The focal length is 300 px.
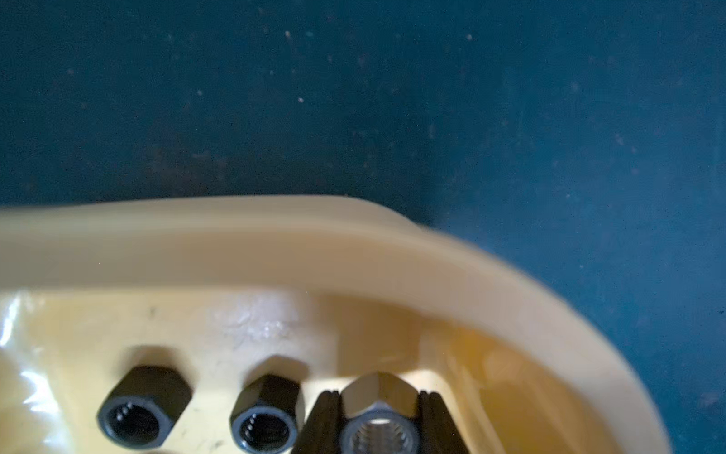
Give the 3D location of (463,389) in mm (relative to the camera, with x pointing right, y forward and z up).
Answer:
(32, 95, -49)

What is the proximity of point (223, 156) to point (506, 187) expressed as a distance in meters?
0.085

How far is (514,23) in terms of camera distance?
83 millimetres

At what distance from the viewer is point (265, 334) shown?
0.098 m

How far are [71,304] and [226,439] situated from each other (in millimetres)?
66

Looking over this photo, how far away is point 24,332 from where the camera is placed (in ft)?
0.310

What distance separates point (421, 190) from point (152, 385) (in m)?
0.102

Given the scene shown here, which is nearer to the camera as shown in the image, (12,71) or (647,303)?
(12,71)

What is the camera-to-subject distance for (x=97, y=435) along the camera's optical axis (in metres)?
0.108

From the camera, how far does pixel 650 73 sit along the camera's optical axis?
3.46 inches

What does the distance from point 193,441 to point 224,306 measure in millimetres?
56

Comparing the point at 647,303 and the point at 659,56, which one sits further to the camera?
the point at 647,303

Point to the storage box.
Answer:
(258,254)

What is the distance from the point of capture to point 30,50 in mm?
81

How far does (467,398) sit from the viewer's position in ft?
0.306

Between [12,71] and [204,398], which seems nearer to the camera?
[12,71]

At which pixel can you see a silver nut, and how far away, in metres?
[378,437], 0.081 metres

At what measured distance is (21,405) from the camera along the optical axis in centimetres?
9.6

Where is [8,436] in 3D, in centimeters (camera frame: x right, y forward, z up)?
(-10.9, 9.3, -6.0)
